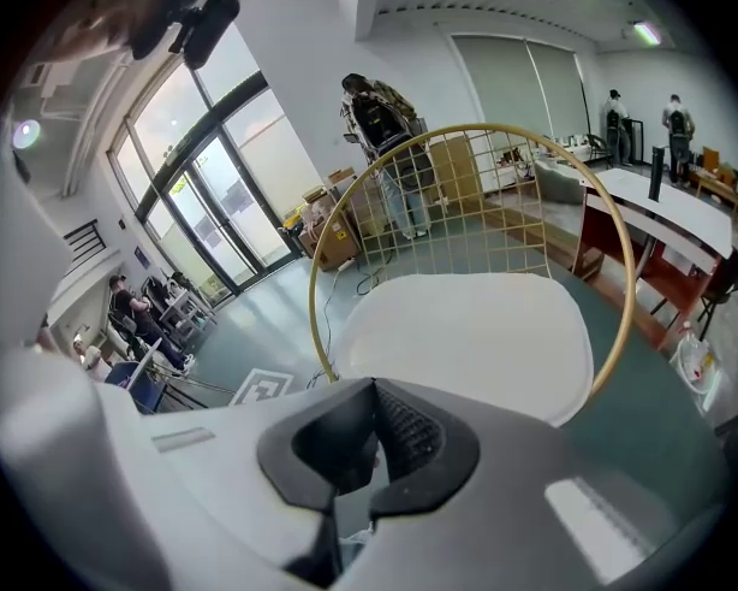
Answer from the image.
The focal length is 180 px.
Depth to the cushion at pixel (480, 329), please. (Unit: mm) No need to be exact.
241 mm.

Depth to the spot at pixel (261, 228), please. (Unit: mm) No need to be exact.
2506 mm.

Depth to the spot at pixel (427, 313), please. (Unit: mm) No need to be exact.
314 mm.

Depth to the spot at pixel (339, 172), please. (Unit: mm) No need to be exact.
1685 mm.

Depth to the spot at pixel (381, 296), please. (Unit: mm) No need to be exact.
392 mm.

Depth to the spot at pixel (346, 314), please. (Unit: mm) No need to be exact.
1217 mm.

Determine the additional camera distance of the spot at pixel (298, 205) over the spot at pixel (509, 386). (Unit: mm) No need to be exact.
Roughly 2207 mm farther from the camera.

